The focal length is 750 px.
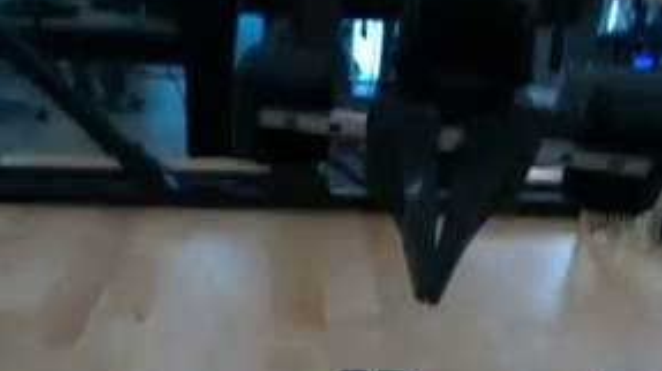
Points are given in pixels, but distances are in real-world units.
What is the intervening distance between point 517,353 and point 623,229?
10.64 inches

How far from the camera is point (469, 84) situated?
320 mm

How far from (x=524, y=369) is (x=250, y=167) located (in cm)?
43.0

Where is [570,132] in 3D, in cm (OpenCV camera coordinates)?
(10.0, -2.1, 32.2)

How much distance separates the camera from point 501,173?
304 mm

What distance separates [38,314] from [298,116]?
30.0 centimetres

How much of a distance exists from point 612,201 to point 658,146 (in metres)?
0.03

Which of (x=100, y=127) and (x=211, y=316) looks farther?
(x=100, y=127)

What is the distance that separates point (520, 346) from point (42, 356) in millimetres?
324

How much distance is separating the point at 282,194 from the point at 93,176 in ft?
0.66

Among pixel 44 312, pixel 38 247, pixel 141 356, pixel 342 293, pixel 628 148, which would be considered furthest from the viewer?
pixel 38 247

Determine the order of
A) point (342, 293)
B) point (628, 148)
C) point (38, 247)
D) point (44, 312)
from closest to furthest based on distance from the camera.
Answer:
point (628, 148) → point (44, 312) → point (342, 293) → point (38, 247)

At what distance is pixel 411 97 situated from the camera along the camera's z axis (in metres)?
0.32

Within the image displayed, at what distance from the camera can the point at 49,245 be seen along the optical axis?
0.65 metres

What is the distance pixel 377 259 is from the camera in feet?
2.16

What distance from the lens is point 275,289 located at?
587 millimetres

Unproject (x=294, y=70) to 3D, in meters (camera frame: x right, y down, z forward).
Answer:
(-0.016, -0.047, 0.322)

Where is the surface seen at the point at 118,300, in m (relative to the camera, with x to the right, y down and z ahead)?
(-0.160, 0.087, 0.555)

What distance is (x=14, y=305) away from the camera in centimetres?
53.9

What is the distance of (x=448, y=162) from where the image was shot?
317 millimetres

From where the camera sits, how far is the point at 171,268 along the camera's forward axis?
615mm

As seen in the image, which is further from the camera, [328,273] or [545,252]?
[545,252]
